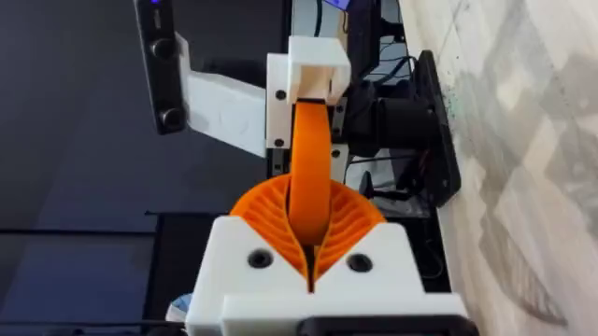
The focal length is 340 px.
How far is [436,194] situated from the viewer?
0.38 m

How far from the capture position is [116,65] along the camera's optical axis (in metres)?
2.04

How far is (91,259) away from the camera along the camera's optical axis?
172.0 centimetres

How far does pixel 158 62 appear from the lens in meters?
0.30

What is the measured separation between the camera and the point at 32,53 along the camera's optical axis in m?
2.01

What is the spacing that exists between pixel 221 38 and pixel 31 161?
1273mm

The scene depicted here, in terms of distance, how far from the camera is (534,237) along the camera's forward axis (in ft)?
0.78

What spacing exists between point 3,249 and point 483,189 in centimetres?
219.2

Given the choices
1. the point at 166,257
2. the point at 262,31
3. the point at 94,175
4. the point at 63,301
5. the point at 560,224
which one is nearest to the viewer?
the point at 560,224

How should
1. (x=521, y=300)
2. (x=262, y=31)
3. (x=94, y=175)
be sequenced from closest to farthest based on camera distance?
(x=521, y=300) → (x=94, y=175) → (x=262, y=31)

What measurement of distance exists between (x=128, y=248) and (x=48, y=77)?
3.702 ft

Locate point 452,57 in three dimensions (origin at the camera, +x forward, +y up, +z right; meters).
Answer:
(0.363, 0.113, 0.159)

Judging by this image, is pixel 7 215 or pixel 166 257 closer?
pixel 166 257

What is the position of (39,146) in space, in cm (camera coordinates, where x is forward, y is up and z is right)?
(185.7, 9.3, -143.3)

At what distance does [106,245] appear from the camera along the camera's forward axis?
1748mm

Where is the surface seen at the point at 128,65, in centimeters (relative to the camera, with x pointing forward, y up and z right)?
(205.0, 58.6, -104.7)

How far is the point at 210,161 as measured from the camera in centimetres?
194.1

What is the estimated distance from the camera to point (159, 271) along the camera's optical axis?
1.47m

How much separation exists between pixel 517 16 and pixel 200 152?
1.85 metres

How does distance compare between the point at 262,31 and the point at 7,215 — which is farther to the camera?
the point at 262,31

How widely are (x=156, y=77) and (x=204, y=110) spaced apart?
0.05 meters

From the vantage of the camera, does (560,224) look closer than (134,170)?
Yes

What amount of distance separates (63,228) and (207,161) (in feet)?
2.60
